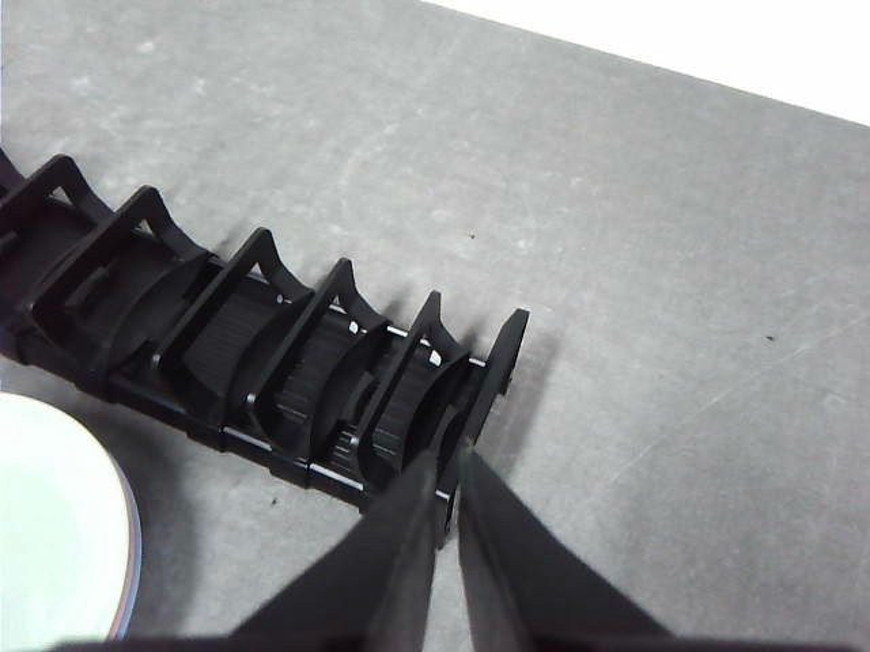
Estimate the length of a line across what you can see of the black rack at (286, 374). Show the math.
Actual span: about 12.8 cm
Edge pixels: (196, 438), (266, 231)
Span in the image = sqrt((266 - 196)^2 + (438 - 231)^2) = 219 px
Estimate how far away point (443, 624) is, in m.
0.32
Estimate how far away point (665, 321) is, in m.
0.44
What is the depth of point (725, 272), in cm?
46.6
